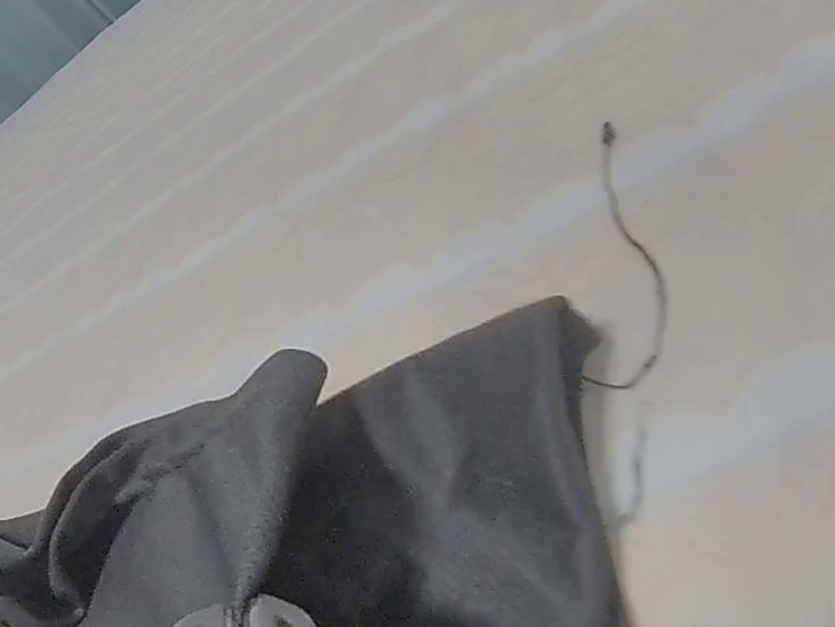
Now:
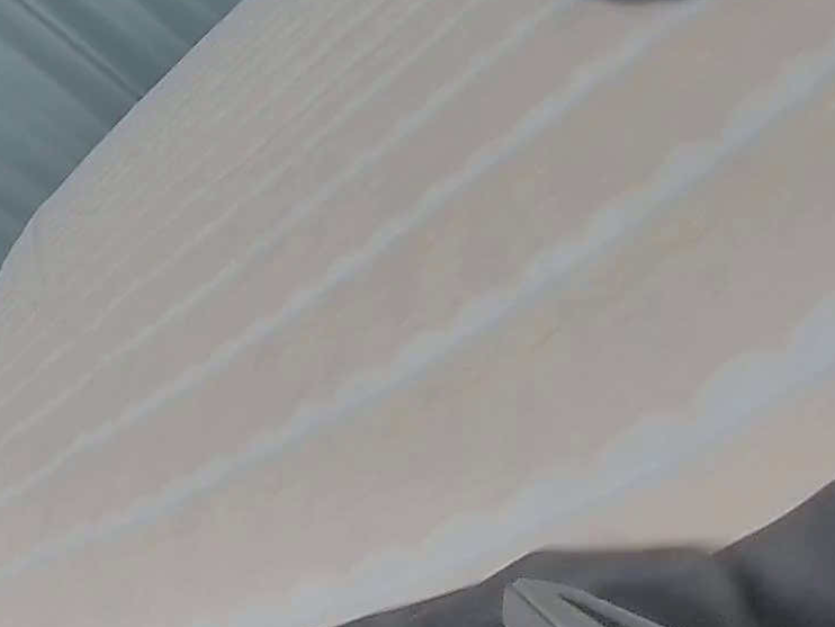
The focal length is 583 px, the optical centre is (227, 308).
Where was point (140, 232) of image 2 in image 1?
[65, 150]
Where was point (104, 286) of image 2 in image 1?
[27, 196]
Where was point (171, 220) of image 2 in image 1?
[89, 141]
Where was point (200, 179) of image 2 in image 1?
[120, 106]
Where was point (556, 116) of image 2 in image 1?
[359, 70]
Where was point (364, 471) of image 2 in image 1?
[135, 341]
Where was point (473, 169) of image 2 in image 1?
[288, 110]
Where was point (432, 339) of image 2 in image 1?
[209, 243]
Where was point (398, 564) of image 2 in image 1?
[132, 408]
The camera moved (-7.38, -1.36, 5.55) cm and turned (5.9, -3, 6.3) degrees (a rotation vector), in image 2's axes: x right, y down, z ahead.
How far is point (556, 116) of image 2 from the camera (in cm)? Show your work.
Match in image 1: (359, 70)
Lens distortion: too large to triangulate
Depth ≈ 22.5 cm
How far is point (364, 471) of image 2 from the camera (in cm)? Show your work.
Match in image 1: (135, 341)
Lens distortion: small
Without the rotation = (135, 341) rotated by (-5.9, 3, -6.3) degrees = (173, 410)
Shift in x = 173 - 364 = -191 px
Pixels from centre = 173 - 227 = -54 px
Depth = (focal length × move right - pixels from centre × move ahead) / shift = (583 × (-7.38) - (-54) × 5.55) / (-191) = (-4302.54 - (-299.7)) / (-191) = -4002.84 / (-191) = 21.0 cm
